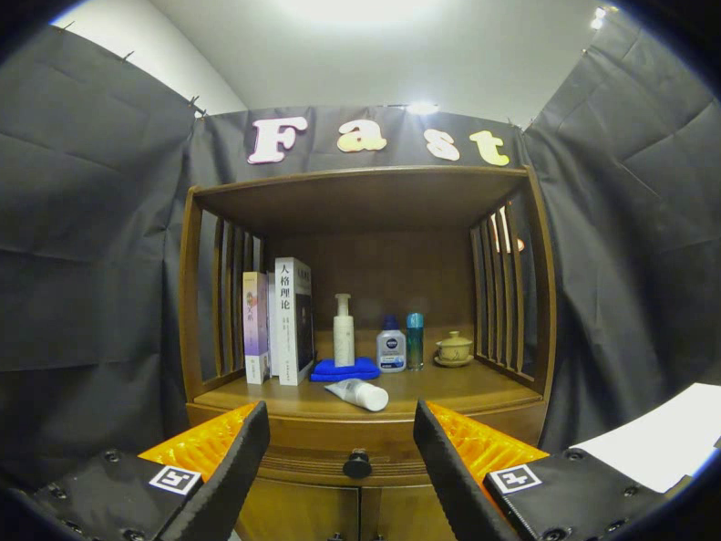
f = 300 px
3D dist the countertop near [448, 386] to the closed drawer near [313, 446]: 26.0cm
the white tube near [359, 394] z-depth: 37.6cm
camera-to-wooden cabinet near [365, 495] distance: 31.5cm
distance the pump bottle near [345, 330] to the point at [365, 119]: 134.3cm
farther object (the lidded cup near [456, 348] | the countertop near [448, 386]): the lidded cup
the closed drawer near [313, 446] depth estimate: 33.9cm
